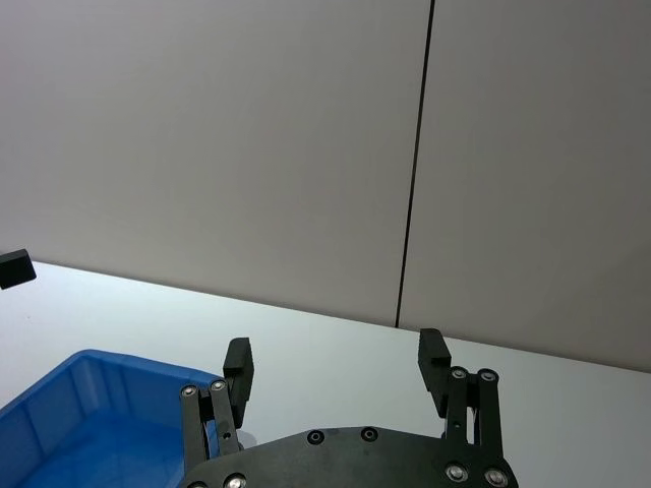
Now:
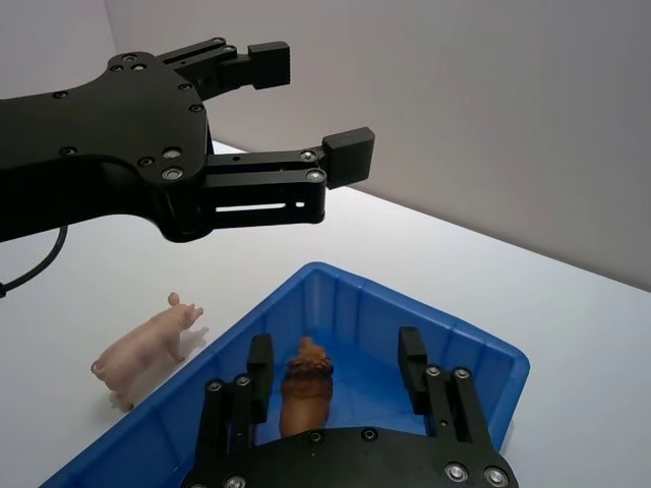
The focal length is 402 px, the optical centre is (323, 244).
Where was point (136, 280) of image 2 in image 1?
out of view
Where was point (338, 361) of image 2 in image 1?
[118, 433]
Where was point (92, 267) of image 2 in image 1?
out of view
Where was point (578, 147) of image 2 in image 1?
[302, 228]
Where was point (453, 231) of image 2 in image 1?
[236, 305]
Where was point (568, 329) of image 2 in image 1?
[313, 364]
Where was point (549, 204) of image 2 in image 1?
[299, 272]
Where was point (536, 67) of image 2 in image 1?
[261, 177]
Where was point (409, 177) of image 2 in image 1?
[197, 266]
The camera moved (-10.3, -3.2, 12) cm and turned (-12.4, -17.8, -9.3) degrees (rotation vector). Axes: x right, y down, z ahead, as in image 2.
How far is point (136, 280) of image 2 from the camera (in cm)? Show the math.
Same point in image 1: out of view, so can't triangulate
Depth by eye ≈ 42.8 cm
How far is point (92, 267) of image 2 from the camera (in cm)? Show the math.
Same point in image 1: out of view, so can't triangulate
Depth by eye ≈ 44.2 cm
